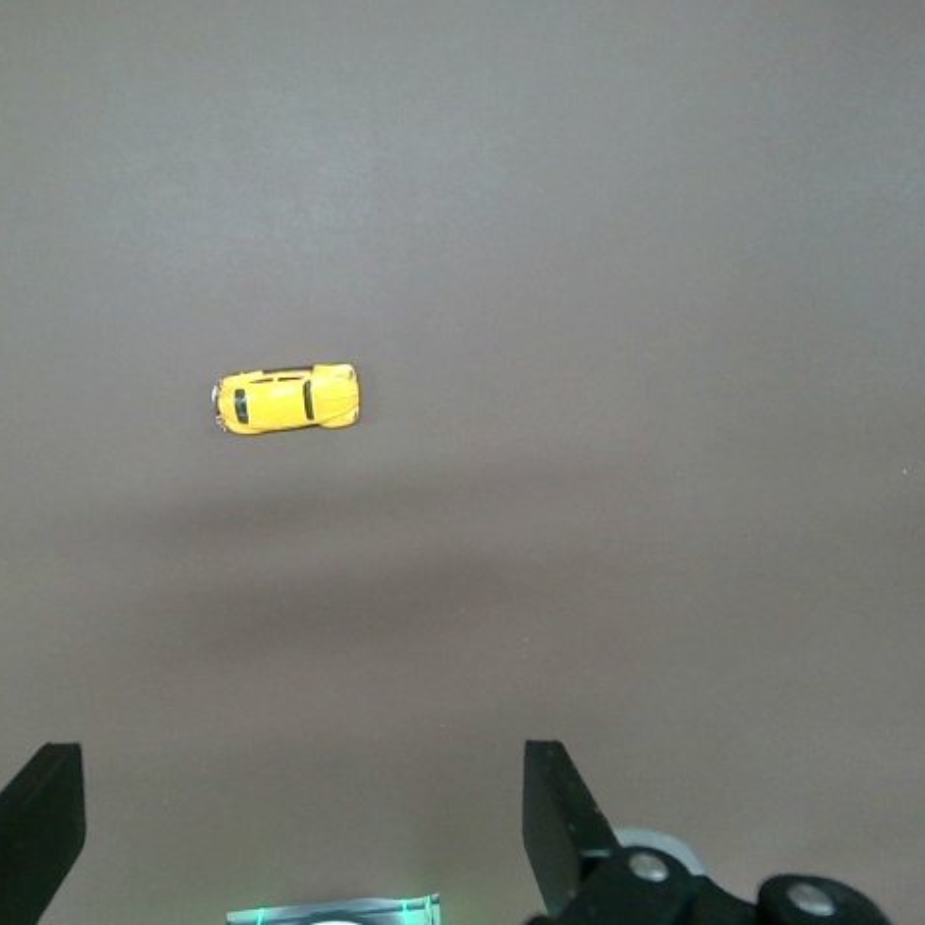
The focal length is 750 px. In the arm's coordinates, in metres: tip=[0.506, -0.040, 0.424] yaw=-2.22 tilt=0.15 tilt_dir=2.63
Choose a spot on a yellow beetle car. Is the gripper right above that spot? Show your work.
Yellow beetle car: at (301, 396)
Where the gripper would land: (327, 422)
Offset right in the picture: about -0.018 m
Offset up in the picture: about 0.022 m
Picture right, in the arm's axes = (cos(yaw), sin(yaw)) = (cos(-2.22), sin(-2.22)) = (-0.605, -0.797)
Picture up, in the arm's axes = (-sin(yaw), cos(yaw)) = (0.797, -0.605)
Move = offset right * picture right + offset up * picture up = -0.018 * (-0.605, -0.797) + 0.022 * (0.797, -0.605) = (0.028, 0.001) m
New position = tip + move = (0.506, -0.040) + (0.028, 0.001) = (0.534, -0.039) m
Distance to move = sqrt(0.028^2 + 0.001^2) = 0.028 m
Lined up (within 0.02 m)? 0.028 >= 0.02, so no
